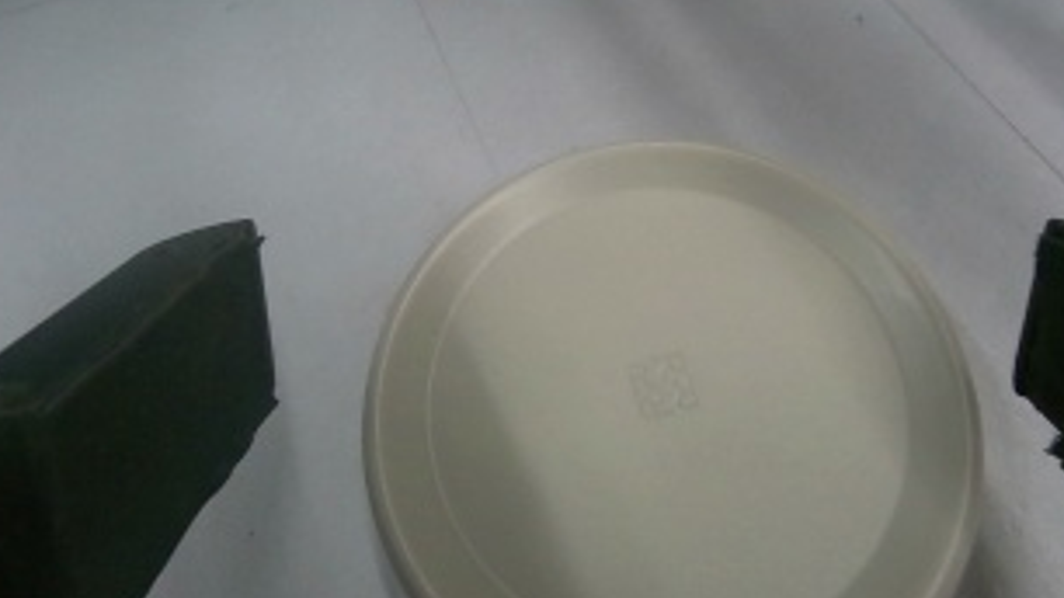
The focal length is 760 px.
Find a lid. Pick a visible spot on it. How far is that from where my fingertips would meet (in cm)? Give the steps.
Where the fingertips would meet: at (632, 245), depth ≈ 11.2 cm
Lid: at (672, 418), depth ≈ 9.8 cm
Ahead = object depth - fingertip depth = 9.8 - 11.2 = -1.4 cm
Right of the fingertips ≈ 0.4 cm
Down from the fingertips ≈ 2.2 cm
Distance = sqrt(ahead^2 + right^2 + down^2) = sqrt((-1.4)^2 + 0.4^2 + 2.2^2) = 2.6 cm
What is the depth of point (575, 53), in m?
0.159
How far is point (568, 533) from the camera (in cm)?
9.1
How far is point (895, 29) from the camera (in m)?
0.156
